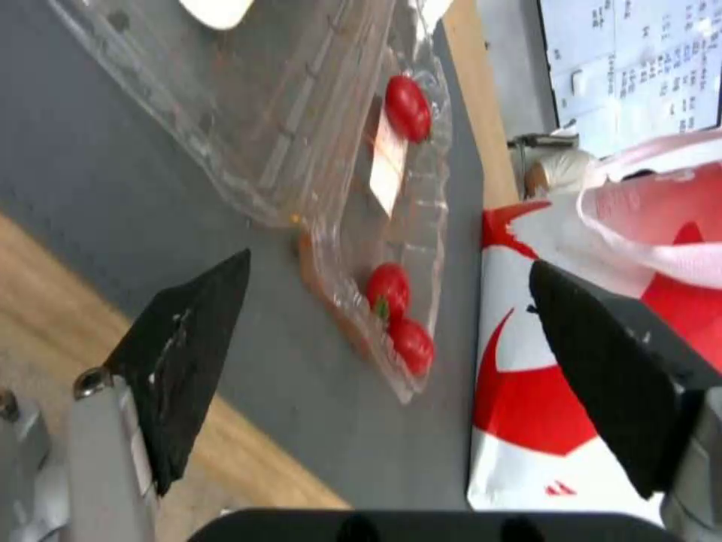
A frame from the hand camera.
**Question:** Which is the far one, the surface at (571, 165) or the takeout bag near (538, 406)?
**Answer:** the surface at (571, 165)

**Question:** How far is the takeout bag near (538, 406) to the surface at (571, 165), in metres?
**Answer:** approximately 2.129 m

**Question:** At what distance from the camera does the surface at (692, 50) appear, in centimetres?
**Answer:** approximately 248.5 cm

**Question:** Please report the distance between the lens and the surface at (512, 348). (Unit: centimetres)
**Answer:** approximately 33.8 cm

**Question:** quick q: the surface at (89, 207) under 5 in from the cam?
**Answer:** yes

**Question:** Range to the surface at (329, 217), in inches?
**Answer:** approximately 5.4 in

